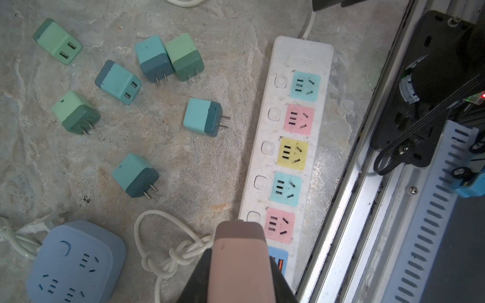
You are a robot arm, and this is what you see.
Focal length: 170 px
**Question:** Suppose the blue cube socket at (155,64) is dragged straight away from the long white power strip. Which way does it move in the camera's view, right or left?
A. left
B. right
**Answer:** A.

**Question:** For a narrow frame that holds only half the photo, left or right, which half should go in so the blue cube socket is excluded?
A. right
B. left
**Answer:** A.

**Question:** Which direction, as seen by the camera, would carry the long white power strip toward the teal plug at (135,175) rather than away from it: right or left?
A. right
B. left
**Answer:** B.

